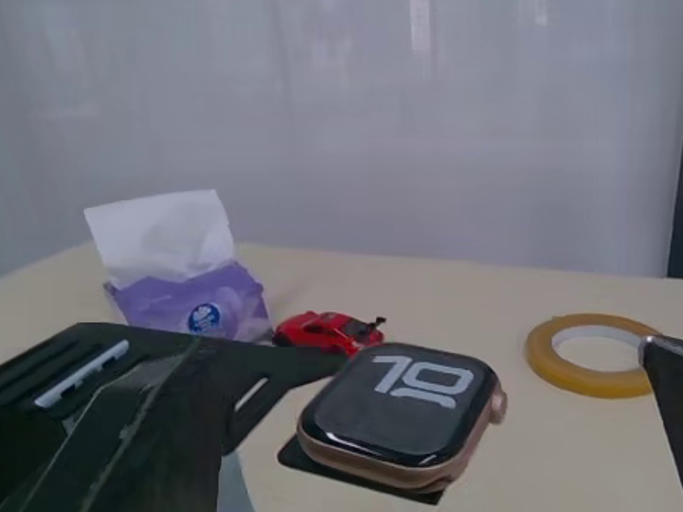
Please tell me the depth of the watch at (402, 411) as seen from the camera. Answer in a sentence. From where the picture was taken, the watch at (402, 411) is about 11.8 cm away.
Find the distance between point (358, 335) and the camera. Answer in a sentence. Point (358, 335) sits 50.0 cm from the camera.
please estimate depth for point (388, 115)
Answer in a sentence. In this image, the depth of point (388, 115) is roughly 84.9 cm.
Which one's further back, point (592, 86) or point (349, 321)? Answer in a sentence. Between point (592, 86) and point (349, 321), the object deeper in the scene is point (592, 86).
